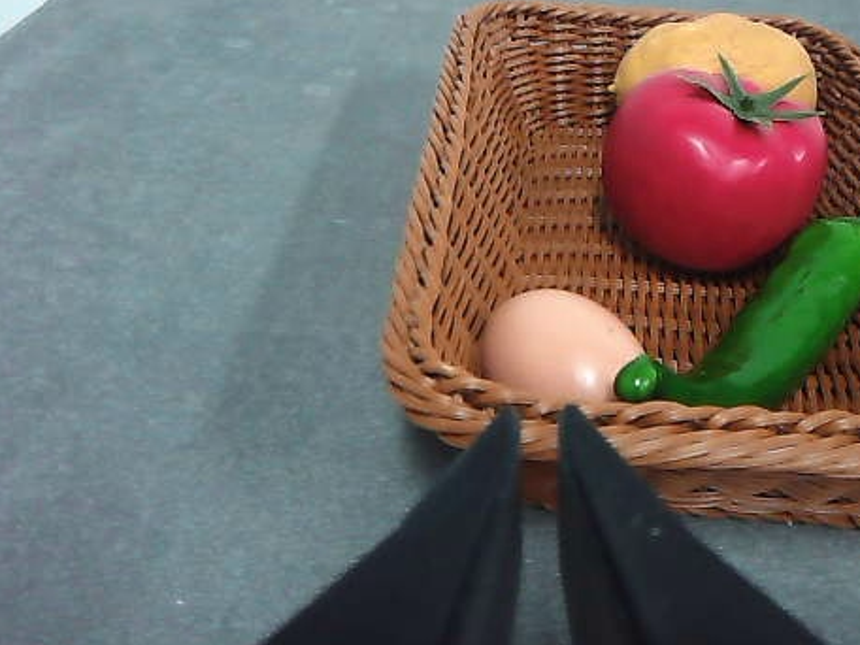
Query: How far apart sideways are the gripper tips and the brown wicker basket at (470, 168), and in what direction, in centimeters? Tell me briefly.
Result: Estimate: 2.7 centimetres left.
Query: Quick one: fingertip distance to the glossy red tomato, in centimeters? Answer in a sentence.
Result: It measures 19.5 centimetres.
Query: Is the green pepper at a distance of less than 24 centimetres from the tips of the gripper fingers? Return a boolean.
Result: true
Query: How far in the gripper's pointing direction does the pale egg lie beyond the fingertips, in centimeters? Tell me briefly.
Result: 10.9 centimetres in the pointing direction.
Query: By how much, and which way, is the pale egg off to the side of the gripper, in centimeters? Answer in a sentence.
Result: It's 0.4 centimetres right.
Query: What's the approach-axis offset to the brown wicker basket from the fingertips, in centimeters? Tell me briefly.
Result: 19.5 centimetres along the approach axis.
